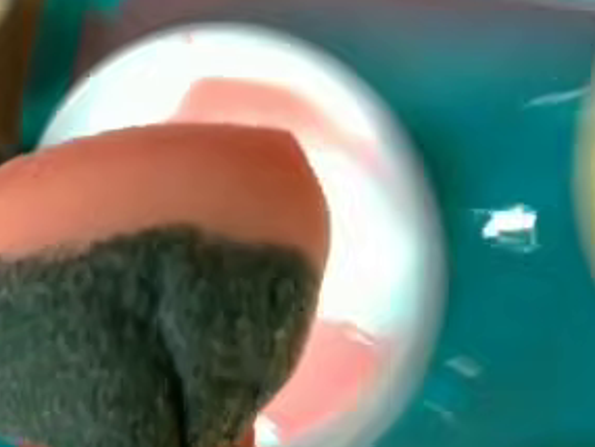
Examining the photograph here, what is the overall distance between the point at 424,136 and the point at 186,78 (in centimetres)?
10.4

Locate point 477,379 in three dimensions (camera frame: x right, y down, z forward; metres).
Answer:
(0.065, 0.058, 0.270)

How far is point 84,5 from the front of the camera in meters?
0.31

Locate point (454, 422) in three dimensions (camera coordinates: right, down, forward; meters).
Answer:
(0.058, 0.076, 0.273)

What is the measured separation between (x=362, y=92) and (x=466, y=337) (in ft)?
0.33

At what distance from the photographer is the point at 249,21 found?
0.955 ft

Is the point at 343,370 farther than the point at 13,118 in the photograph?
No

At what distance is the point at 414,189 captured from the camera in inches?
10.74

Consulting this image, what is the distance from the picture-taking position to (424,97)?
0.890ft

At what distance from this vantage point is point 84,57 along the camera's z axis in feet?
1.04

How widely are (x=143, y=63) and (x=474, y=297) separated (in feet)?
0.56

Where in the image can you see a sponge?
[117, 297]

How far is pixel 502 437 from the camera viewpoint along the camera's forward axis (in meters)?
0.27

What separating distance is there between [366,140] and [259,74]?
0.174ft

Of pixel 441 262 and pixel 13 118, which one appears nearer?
pixel 441 262

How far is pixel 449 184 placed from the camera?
0.27 metres

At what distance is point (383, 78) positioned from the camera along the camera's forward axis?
0.28m
